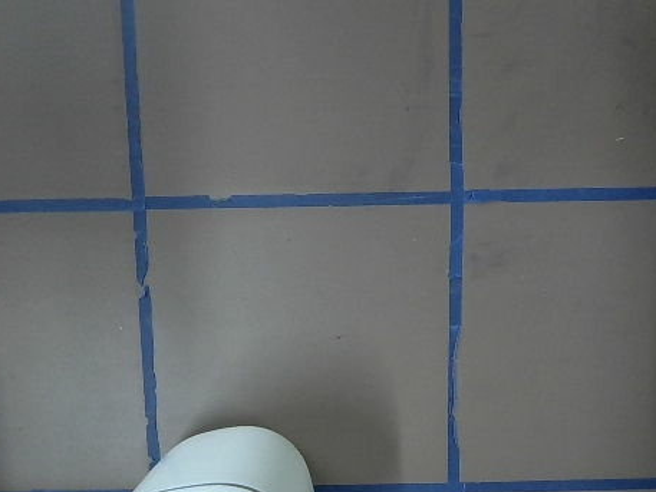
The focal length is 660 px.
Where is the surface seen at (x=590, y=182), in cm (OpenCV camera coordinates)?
(20.1, -4.9, 49.6)

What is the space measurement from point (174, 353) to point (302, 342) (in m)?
0.101

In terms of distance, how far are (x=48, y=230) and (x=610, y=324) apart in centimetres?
44.3

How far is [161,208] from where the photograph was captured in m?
0.519

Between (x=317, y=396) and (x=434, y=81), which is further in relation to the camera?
(x=317, y=396)

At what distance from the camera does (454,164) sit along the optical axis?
50.1 centimetres

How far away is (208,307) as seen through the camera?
0.528m

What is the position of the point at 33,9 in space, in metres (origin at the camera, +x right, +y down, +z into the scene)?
(-0.212, -0.171, 0.505)

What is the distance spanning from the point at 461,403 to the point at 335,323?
121mm

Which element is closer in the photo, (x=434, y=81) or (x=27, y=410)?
(x=434, y=81)

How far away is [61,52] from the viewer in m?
0.508

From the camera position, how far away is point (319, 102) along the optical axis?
1.647 ft

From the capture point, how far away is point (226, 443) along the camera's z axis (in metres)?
0.504

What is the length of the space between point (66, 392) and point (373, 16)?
378 mm

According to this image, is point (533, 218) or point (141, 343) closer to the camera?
point (533, 218)

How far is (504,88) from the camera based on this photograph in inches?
19.36

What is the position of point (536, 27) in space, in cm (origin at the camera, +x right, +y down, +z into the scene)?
(15.4, -16.1, 48.5)

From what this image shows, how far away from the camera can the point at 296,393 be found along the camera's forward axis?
21.01 inches

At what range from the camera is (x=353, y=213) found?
0.511m

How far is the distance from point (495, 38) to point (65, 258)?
1.204 feet

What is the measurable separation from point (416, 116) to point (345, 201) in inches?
3.29
